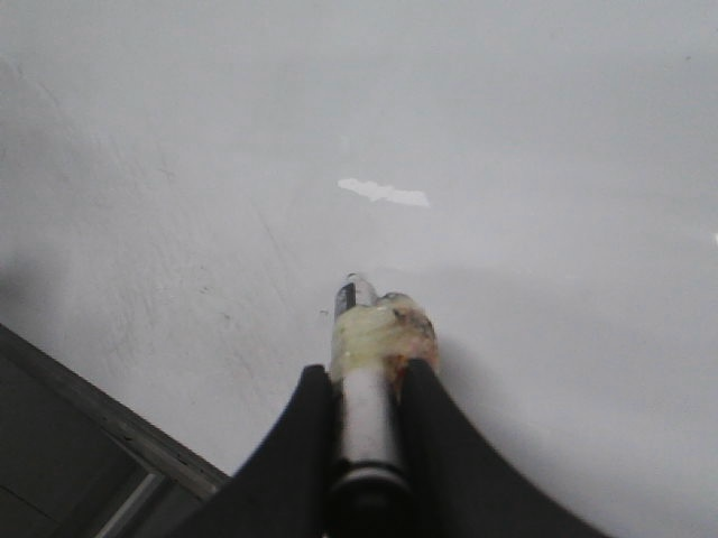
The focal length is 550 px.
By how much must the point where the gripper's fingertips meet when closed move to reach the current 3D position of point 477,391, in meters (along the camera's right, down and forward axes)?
(0.038, 0.014, 0.069)

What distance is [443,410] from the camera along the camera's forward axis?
0.297ft

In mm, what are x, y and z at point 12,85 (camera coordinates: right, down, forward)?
(-225, -110, 356)

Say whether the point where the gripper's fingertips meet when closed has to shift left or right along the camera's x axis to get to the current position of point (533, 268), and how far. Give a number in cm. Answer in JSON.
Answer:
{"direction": "right", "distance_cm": 5.2}

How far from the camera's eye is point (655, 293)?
15.1 centimetres

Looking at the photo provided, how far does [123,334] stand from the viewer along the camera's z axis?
31.2 cm

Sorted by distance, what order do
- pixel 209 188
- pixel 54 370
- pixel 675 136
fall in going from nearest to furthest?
pixel 675 136, pixel 209 188, pixel 54 370

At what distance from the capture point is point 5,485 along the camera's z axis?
1.037 metres

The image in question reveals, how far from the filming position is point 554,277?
0.547ft

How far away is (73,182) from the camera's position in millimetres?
324

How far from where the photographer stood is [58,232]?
1.114ft

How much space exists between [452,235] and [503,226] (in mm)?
18

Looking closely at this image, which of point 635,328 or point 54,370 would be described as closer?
point 635,328

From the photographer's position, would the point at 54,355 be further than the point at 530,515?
Yes

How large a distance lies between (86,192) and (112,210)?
2.7cm

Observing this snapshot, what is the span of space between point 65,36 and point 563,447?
328 mm

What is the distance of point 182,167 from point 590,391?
0.664ft

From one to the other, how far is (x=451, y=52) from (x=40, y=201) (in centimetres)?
28.8

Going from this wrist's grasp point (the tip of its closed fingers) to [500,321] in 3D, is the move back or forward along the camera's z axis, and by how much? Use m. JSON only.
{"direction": "forward", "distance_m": 0.061}

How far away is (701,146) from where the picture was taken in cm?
14.2

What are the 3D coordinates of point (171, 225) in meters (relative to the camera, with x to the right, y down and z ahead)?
(-0.096, -0.016, 0.275)

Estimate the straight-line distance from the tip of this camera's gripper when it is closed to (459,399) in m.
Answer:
0.082

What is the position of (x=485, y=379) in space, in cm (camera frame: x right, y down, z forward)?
(4.1, 4.1, 18.4)

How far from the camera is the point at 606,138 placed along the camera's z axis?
0.507ft

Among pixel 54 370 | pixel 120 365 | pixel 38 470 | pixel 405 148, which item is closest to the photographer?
pixel 405 148

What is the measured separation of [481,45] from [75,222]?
0.263m
